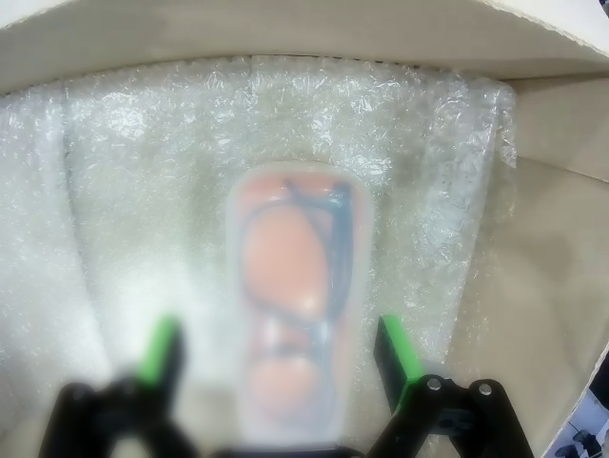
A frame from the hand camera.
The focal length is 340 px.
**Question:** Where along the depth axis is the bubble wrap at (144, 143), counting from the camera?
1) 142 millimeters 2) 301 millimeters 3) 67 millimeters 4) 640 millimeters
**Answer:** 1

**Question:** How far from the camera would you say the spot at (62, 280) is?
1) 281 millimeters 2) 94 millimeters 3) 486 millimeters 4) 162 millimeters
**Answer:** 4

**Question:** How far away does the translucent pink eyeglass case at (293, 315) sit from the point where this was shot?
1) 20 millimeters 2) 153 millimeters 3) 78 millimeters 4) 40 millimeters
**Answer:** 2

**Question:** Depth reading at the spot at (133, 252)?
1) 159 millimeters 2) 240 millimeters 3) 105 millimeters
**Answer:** 1

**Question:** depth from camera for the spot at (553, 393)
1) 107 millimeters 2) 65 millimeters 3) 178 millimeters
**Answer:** 1

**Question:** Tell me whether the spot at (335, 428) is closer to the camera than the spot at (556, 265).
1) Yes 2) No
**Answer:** 2

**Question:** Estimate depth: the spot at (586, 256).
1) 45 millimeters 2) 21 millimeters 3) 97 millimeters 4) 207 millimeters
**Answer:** 3

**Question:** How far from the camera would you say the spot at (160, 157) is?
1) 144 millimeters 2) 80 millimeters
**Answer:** 1

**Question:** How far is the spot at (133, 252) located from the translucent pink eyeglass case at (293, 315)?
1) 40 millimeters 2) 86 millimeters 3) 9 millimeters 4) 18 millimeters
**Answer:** 2

